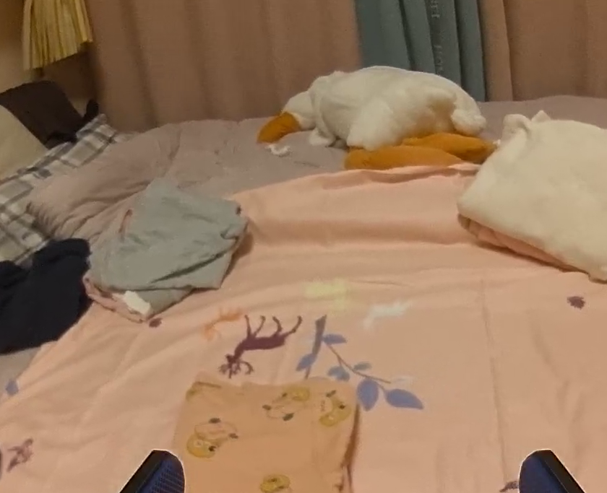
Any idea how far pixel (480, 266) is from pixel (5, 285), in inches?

Roughly 32 in in a straight line.

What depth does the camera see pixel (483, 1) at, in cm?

About 114 cm.

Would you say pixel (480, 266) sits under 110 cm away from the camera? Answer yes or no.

yes

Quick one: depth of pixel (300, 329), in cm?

Estimated at 56 cm.

